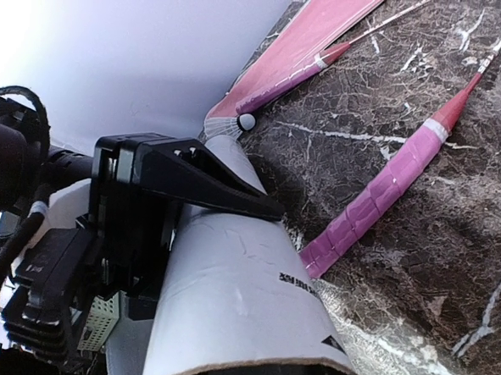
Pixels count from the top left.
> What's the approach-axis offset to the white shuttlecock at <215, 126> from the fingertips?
41.7 centimetres along the approach axis.
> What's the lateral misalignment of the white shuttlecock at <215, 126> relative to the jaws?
About 6.5 centimetres left, I think.
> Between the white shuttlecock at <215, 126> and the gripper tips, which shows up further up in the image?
The white shuttlecock at <215, 126> is further up in the image.
